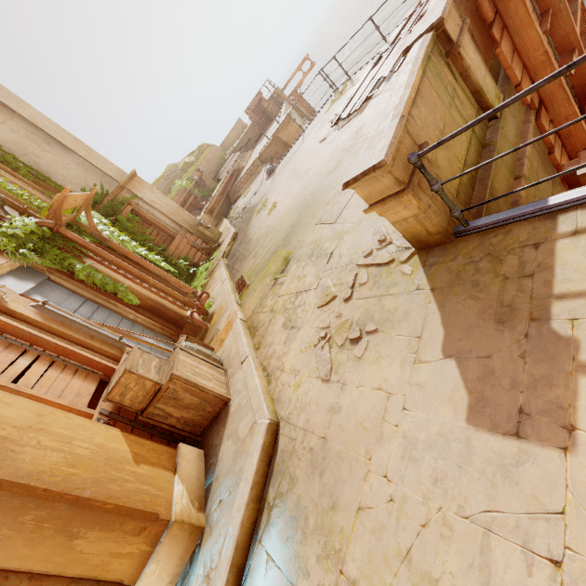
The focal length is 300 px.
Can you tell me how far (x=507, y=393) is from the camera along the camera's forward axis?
1.95m

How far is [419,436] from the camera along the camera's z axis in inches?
87.8

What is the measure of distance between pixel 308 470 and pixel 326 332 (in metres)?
1.56

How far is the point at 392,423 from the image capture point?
8.06 ft

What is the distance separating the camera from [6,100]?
35.7 feet

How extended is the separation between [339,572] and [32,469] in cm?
289

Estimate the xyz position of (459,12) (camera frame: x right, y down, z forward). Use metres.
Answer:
(2.22, -3.74, 3.96)

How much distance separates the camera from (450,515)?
6.00 ft

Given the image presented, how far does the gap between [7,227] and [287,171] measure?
841 centimetres

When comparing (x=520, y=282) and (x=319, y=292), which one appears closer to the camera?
(x=520, y=282)

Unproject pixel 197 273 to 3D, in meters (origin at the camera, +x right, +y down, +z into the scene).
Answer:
(-3.95, -0.83, 12.36)

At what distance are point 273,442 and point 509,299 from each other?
2.77 meters

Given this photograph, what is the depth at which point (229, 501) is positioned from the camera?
328 cm

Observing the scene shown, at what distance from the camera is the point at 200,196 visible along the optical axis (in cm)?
2155

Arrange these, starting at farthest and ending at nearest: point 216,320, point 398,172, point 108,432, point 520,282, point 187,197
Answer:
point 187,197 → point 216,320 → point 108,432 → point 398,172 → point 520,282

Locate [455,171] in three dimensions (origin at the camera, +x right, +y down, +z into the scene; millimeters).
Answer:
(1874, -1402, 3430)

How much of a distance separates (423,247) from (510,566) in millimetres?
2601

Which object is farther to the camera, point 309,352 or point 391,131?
point 309,352

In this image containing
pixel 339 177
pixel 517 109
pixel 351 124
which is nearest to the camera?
pixel 517 109

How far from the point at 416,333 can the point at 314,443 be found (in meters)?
1.49

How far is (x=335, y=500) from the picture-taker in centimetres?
248

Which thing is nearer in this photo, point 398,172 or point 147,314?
point 398,172

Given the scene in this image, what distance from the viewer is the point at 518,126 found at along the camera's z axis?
444 centimetres
